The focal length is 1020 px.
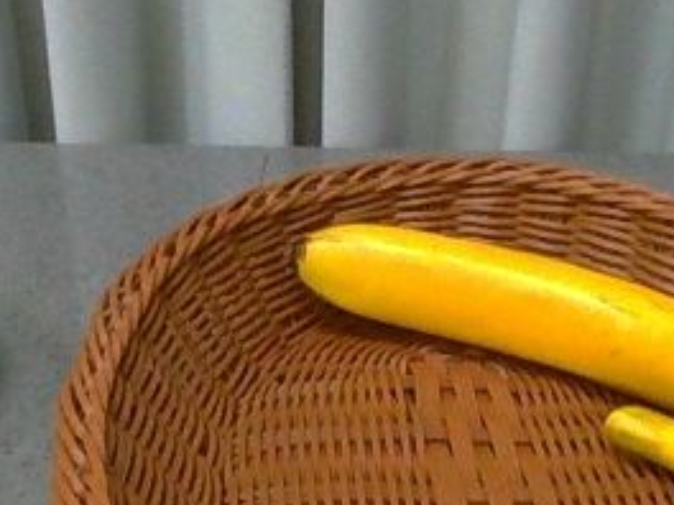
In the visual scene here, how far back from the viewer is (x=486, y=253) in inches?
15.68

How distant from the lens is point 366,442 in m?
0.356

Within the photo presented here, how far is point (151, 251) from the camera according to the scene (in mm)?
366

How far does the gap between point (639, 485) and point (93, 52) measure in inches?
17.37

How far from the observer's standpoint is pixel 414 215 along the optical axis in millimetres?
434

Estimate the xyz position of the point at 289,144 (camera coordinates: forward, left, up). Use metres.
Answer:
(0.663, 0.031, 0.069)

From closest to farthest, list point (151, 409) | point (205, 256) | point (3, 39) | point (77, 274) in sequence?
1. point (151, 409)
2. point (205, 256)
3. point (77, 274)
4. point (3, 39)

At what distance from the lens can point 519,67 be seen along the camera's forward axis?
2.128 ft

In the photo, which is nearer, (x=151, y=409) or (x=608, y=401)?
(x=151, y=409)

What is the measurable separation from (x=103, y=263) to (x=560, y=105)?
321mm

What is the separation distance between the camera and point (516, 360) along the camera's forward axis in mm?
404

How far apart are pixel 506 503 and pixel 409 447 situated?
0.041 metres

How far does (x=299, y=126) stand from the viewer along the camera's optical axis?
0.668 m

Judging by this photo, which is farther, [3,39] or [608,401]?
[3,39]

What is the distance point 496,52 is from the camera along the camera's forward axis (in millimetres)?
658

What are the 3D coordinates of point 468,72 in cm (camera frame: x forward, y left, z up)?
(66.8, -8.4, 11.5)

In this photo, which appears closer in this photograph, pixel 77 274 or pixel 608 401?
pixel 608 401

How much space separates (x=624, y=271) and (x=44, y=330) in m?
0.246

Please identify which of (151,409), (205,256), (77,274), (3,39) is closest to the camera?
(151,409)

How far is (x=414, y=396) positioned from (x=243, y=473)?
78 millimetres

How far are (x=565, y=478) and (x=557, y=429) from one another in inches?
1.04

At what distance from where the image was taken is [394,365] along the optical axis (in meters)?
0.401

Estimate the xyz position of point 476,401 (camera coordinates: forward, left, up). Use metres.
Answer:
(0.380, -0.052, -0.056)
